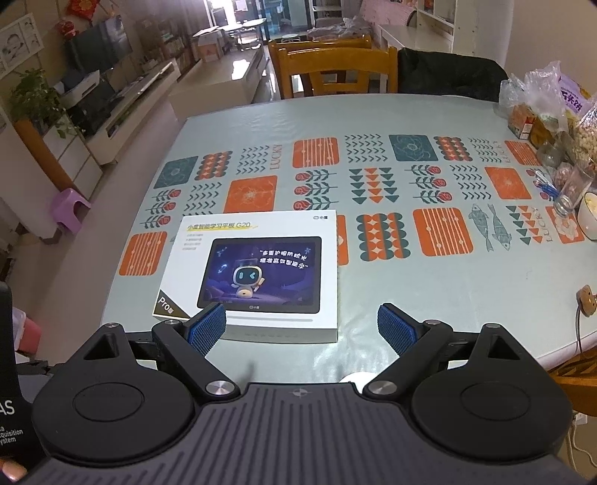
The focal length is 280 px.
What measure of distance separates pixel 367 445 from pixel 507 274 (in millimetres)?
487

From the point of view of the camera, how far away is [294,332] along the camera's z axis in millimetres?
342

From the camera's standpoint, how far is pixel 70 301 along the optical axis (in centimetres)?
132.7

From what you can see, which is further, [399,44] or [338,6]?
[338,6]

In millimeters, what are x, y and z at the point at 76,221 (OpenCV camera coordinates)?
(-1839, -172, 1671)

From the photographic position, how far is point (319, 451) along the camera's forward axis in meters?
0.04

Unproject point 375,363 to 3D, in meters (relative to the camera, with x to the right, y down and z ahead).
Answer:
(0.099, 0.167, 0.346)

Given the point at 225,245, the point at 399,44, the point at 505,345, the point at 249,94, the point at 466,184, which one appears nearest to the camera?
the point at 505,345

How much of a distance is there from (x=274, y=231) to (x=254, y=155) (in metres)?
0.29

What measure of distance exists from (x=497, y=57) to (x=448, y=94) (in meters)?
0.59

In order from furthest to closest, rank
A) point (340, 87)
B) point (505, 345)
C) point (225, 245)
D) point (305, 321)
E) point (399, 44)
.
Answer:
point (399, 44) → point (340, 87) → point (225, 245) → point (305, 321) → point (505, 345)

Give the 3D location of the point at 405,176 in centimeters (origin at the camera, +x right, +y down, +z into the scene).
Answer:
(20.9, -13.7, 53.2)

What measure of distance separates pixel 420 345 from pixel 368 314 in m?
0.33

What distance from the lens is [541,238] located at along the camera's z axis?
410 mm

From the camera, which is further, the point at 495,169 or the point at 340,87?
the point at 340,87

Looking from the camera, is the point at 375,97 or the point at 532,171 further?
the point at 375,97

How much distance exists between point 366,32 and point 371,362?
2525mm

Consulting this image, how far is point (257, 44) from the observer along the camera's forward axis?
98.15 inches

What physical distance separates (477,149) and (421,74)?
279 millimetres

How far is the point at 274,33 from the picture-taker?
2.83 meters

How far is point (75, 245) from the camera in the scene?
1.59 m

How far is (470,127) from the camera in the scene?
2.034 feet

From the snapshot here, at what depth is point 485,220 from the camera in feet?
1.48
